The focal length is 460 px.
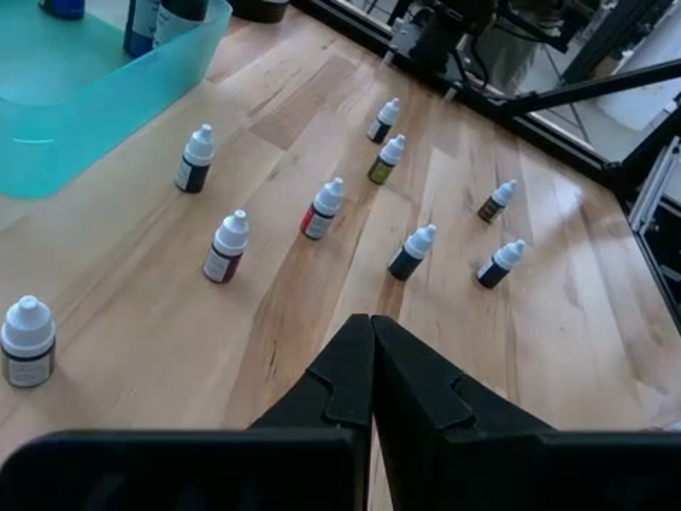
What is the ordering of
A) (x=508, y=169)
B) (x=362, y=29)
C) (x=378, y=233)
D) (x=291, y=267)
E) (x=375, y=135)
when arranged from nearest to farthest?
1. (x=291, y=267)
2. (x=378, y=233)
3. (x=375, y=135)
4. (x=508, y=169)
5. (x=362, y=29)

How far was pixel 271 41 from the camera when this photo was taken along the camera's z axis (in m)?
0.55

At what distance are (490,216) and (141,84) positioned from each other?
0.34 m

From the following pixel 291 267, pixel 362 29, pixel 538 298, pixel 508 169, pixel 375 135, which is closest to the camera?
pixel 291 267

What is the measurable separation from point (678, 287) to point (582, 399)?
0.35 metres

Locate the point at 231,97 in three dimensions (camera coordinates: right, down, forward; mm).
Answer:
(-100, -145, 421)

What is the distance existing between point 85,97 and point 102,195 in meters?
0.06

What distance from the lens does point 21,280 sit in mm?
217

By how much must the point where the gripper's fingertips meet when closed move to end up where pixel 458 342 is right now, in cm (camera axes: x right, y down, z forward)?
(7.5, 4.1, 21.5)

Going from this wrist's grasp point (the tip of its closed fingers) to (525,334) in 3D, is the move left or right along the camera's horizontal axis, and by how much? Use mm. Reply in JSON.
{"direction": "right", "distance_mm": 138}

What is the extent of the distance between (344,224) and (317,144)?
0.11m

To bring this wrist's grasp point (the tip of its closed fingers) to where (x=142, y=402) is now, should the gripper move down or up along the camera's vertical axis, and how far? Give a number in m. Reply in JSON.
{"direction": "down", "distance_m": 0.046}

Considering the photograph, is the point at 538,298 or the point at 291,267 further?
the point at 538,298

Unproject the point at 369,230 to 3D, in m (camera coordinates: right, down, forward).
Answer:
(0.023, -0.020, 0.371)

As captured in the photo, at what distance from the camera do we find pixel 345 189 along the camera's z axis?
395 mm

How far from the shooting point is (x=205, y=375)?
22.5 centimetres

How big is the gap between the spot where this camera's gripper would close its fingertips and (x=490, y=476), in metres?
0.06

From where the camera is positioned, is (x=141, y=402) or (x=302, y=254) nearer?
(x=141, y=402)

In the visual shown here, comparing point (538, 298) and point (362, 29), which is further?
point (362, 29)

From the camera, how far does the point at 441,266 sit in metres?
0.38

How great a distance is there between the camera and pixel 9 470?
3.4 cm

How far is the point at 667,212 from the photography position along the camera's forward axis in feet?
2.11

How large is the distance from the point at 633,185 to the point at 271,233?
25.26 inches

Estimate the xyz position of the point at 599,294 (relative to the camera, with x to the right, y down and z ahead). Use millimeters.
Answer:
(262, 40, 466)

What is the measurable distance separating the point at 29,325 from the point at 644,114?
0.85 meters

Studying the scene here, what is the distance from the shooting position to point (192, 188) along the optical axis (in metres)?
0.31

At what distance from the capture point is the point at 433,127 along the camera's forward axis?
0.58 metres
